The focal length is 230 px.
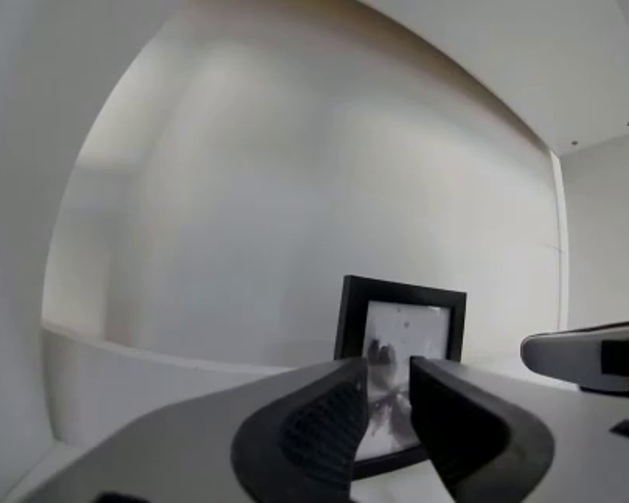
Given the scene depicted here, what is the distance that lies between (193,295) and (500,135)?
0.56m

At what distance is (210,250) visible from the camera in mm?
227

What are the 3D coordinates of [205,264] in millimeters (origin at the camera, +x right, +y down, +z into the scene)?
(-103, 13, 225)

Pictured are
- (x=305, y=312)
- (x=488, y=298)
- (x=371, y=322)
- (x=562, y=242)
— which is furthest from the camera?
(x=562, y=242)

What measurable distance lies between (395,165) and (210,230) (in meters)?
0.23

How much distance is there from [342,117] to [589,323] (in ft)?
1.88

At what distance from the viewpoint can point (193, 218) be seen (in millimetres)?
228

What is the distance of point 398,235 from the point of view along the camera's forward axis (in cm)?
26.6

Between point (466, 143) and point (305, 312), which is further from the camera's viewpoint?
point (466, 143)

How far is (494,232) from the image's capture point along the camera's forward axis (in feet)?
0.98

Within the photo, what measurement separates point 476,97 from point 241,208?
1.543 feet

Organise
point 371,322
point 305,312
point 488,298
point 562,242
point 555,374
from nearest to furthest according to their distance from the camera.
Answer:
point 555,374
point 371,322
point 305,312
point 488,298
point 562,242

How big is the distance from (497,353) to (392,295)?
277 millimetres

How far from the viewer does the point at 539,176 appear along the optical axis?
13.80 inches

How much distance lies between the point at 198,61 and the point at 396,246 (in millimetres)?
339

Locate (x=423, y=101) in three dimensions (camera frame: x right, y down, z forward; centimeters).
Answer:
(16.0, -24.2, 30.3)

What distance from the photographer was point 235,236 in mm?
233

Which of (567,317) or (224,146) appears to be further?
(567,317)

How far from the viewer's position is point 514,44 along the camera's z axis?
0.591 feet

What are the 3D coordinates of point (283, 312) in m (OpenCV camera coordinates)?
(-0.031, 0.059, 0.231)

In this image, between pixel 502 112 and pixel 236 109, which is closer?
pixel 236 109

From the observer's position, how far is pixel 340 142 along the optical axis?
0.27m

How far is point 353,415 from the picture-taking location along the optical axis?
9.1 centimetres
